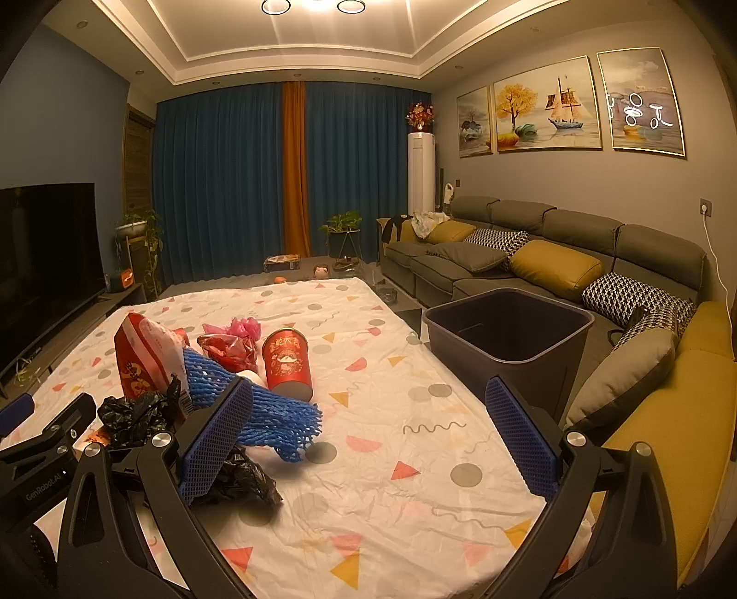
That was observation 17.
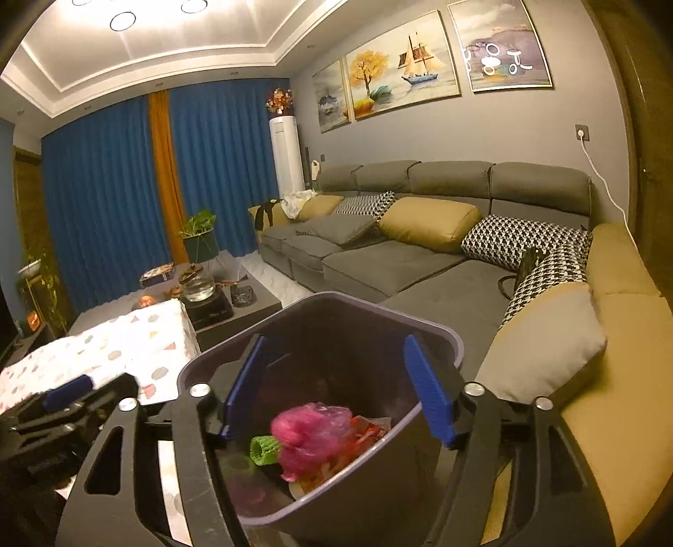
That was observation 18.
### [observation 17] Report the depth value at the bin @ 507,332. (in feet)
Approximately 1.7 ft

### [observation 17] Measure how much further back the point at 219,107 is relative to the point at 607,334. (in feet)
Approximately 5.2 ft

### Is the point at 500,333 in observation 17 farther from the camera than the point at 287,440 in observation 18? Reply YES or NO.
YES

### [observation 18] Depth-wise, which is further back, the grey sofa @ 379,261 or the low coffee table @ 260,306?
The grey sofa

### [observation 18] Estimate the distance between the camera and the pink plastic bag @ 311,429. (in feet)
Approximately 0.8 ft

